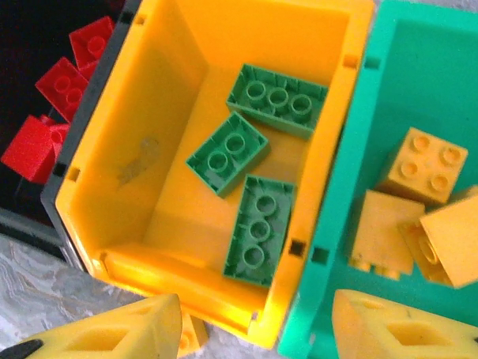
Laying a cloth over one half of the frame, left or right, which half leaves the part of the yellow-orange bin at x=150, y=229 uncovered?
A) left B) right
B) right
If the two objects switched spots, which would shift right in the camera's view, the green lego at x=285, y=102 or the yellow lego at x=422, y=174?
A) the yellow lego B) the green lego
B) the green lego
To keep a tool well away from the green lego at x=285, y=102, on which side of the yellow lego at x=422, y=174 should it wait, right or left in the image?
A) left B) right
B) right
